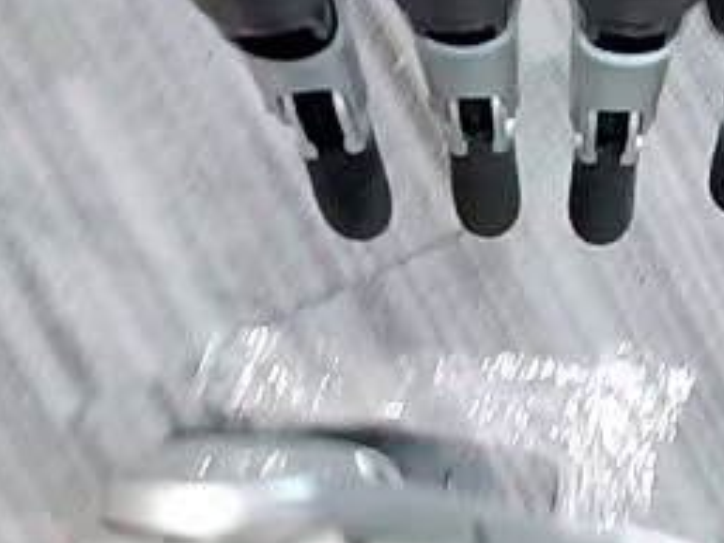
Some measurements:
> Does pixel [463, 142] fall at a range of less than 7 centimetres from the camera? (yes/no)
No.
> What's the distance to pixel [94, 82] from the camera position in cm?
Roughly 58.0 centimetres.
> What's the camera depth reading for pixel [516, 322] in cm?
Approximately 56.3 centimetres.
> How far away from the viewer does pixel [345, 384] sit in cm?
Estimated at 56.8 centimetres.
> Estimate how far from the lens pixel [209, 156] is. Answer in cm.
Close to 58.1 centimetres.
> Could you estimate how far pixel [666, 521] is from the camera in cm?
It's about 54.5 centimetres away.
